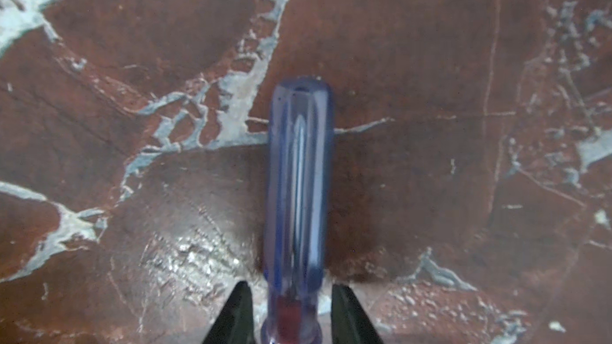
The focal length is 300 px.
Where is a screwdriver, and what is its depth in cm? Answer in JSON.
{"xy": [301, 104], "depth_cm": 8.0}
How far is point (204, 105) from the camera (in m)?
0.097
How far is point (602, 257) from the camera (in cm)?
10.1
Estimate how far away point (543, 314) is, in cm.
10.6
